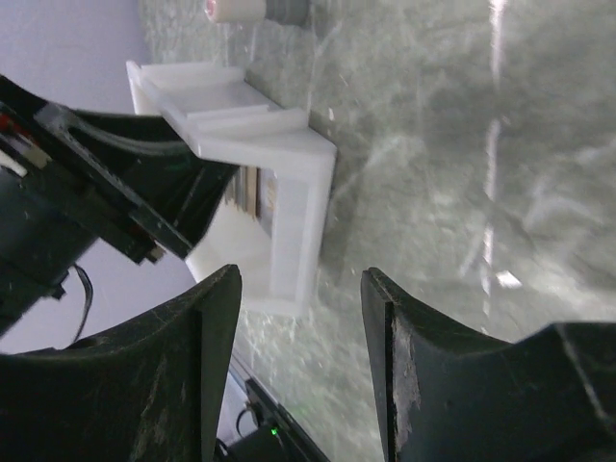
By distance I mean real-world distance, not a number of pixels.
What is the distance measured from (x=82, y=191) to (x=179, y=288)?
1.560 feet

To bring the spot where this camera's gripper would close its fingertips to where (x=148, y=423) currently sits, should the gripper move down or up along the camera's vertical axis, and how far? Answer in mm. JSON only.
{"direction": "down", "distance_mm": 20}

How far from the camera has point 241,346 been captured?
0.524m

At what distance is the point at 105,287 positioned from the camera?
1.857ft

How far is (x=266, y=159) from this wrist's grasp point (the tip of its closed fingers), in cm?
6.7

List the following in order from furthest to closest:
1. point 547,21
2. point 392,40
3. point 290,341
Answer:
point 290,341, point 392,40, point 547,21

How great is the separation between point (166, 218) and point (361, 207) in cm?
11.1

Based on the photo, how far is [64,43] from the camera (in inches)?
18.85

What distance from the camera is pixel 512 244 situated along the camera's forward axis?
0.147 metres

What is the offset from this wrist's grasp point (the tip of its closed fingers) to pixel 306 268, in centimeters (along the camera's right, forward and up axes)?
(-0.2, 8.0, -0.7)

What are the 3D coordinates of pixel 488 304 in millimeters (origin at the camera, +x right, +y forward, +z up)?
(75, 164, -33)

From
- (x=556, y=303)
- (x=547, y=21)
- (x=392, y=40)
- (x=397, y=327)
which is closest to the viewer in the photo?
(x=397, y=327)

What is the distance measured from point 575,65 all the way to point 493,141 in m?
0.035

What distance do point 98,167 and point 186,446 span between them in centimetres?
14.1

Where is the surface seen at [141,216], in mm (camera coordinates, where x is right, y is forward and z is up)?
(-90, 195, 6)

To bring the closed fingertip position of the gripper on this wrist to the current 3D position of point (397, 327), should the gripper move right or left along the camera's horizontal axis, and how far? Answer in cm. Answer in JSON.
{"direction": "right", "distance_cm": 2.3}

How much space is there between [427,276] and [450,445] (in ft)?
0.429

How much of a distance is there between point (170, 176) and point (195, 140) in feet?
0.121

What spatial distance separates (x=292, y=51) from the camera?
234 millimetres

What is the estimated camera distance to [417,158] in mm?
175

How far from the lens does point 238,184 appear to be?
30.2cm

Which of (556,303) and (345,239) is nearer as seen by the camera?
(556,303)

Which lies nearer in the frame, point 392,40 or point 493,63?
point 493,63

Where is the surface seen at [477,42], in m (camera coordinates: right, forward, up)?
(0.059, 0.137, 0.068)

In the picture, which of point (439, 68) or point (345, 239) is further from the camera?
point (345, 239)

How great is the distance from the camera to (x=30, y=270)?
0.184 meters

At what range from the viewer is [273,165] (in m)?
0.188
